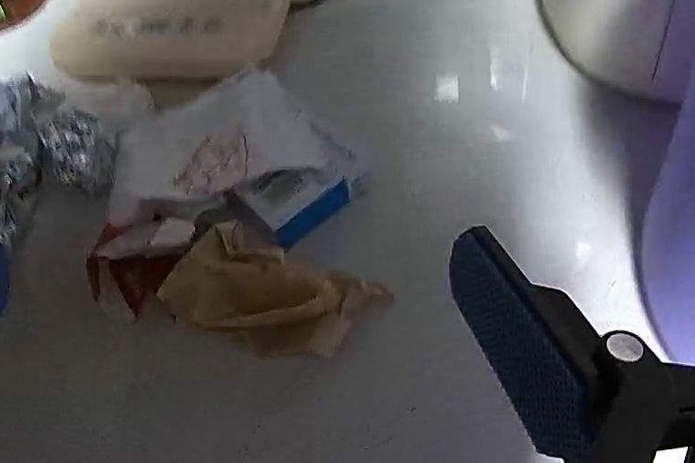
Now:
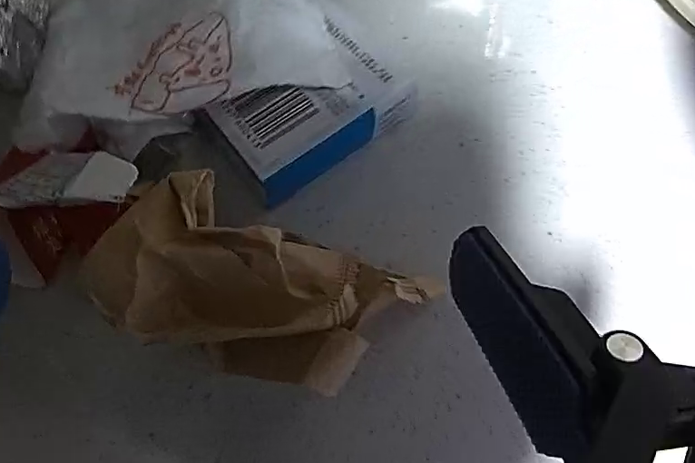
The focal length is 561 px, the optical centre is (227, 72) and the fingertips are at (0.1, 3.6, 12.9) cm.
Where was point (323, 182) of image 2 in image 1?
[316, 229]
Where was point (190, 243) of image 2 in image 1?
[229, 261]
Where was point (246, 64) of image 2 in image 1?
[258, 157]
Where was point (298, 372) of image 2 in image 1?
[303, 340]
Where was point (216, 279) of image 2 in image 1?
[247, 283]
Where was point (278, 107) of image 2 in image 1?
[282, 184]
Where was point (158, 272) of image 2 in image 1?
[212, 282]
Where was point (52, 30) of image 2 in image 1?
[122, 146]
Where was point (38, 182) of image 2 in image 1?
[129, 241]
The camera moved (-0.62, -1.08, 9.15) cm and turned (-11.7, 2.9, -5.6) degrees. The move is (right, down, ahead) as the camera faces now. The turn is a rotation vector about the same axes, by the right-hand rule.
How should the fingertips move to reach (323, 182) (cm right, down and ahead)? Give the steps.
Same point in image 1: (316, 229)
Lens distortion: too large to triangulate
Depth ≈ 18.0 cm
Right of the camera = (x - centre x) × depth / focal length = (323 - 227) × 18.0 / 561 = 3.1 cm
Down from the camera = (y - centre y) × depth / focal length = (182 - 72) × 18.0 / 561 = 3.5 cm
From the fingertips = (right, down, depth) - fingertips = (3.1, 3.5, 18.0) - (0.1, 3.6, 12.9) = (3.0, -0.1, 5.1) cm
Between the fingers? no
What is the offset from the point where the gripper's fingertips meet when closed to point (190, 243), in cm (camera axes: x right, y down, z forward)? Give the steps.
Same point in image 1: (229, 261)
Lens distortion: small
With the camera's turn undone = (229, 261) rotated by (11.7, -2.9, 5.6) degrees = (189, 138)
Disparity in y = 138 - 243 = -105 px
Pixels from centre = 138 - 72 = 66 px
Depth = (focal length × move down - pixels from centre × move ahead) / disparity = (561 × (-1.08) - 66 × 9.15) / (-105) = (-605.88 - 603.9) / (-105) = -1209.78 / (-105) = 11.5 cm
Right of the camera = (x - centre x) × depth / focal length = (190 - 227) × 11.5 / 561 = -0.8 cm
Down from the camera = (y - centre y) × depth / focal length = (243 - 72) × 11.5 / 561 = 3.5 cm
From the fingertips = (right, down, depth) - fingertips = (-0.8, 3.5, 11.5) - (0.1, 3.6, 12.9) = (-0.9, -0.1, -1.4) cm
Between the fingers? yes
